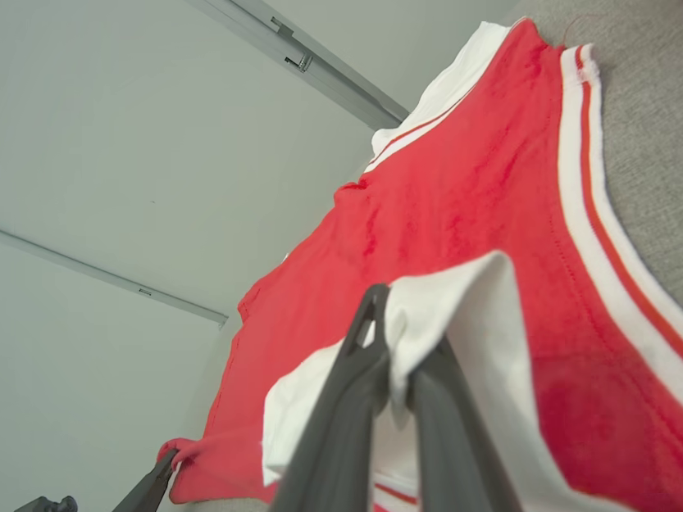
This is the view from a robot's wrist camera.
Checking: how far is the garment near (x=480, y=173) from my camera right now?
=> Close to 18.4 centimeters.
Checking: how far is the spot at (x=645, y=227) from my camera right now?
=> Close to 10.9 centimeters.
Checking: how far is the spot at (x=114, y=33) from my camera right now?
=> Close to 62.9 centimeters.
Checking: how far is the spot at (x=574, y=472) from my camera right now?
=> Close to 10.0 centimeters.
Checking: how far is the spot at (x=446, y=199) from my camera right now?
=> Close to 20.1 centimeters.
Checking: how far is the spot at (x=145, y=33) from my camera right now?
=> Close to 62.2 centimeters.
